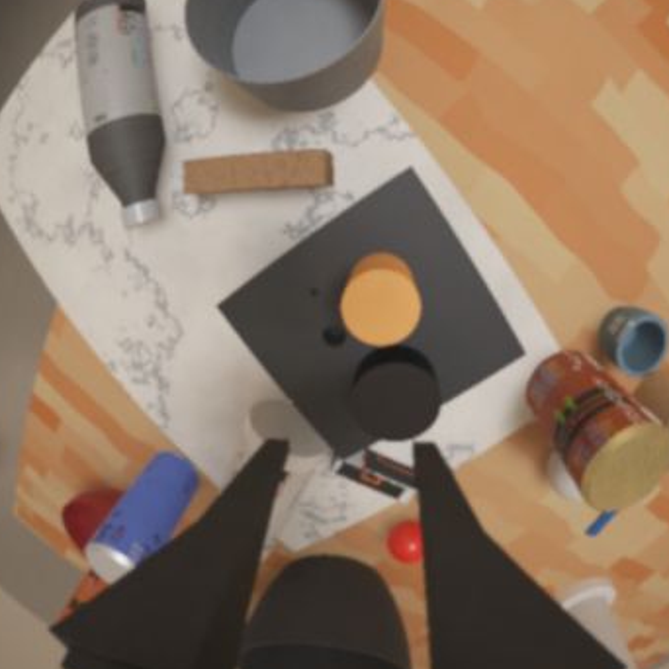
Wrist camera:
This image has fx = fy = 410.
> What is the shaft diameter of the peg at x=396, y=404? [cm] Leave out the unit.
5.3
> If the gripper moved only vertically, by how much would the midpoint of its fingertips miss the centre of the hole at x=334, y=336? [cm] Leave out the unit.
2.2
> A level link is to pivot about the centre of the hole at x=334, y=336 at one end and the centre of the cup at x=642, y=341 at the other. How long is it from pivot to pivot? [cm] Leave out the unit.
22.5
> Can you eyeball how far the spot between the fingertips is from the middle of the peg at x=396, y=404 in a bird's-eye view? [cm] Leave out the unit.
4.5
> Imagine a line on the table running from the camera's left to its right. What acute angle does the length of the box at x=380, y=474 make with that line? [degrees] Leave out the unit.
28
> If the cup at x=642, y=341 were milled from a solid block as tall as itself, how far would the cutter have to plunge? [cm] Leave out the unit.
3.8
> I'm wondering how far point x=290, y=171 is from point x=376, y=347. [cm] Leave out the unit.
11.9
